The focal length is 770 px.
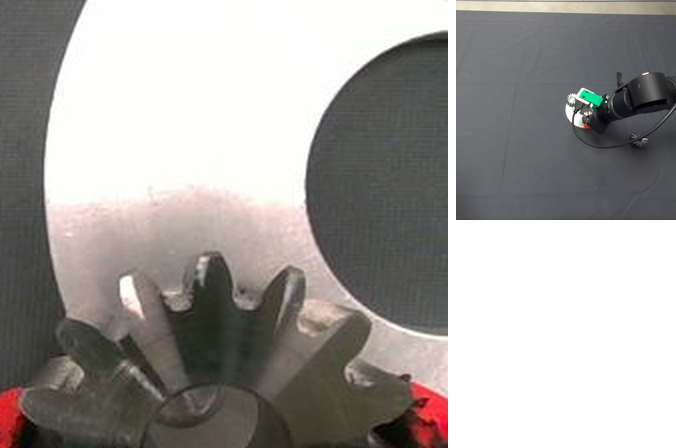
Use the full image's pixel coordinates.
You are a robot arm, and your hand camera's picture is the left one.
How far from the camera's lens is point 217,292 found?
0.261ft

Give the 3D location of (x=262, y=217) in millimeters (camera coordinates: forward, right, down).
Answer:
(127, 6, -1)

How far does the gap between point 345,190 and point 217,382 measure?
63mm

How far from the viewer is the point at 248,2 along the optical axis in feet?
0.406

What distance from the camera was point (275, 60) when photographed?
125 mm

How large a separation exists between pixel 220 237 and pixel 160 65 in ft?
0.097

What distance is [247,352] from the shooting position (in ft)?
0.260

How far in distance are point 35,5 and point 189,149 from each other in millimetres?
37

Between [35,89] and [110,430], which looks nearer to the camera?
[110,430]

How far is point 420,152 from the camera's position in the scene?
0.135 meters

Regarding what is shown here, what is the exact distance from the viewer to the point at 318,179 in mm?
133

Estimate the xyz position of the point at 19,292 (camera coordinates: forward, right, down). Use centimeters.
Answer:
(13.1, -3.6, 1.2)

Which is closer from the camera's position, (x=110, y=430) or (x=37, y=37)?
(x=110, y=430)

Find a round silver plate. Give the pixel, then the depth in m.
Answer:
(170, 82), 0.124 m

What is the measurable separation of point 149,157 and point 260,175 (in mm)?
18

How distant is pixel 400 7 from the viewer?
0.126m

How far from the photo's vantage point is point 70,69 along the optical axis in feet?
0.401
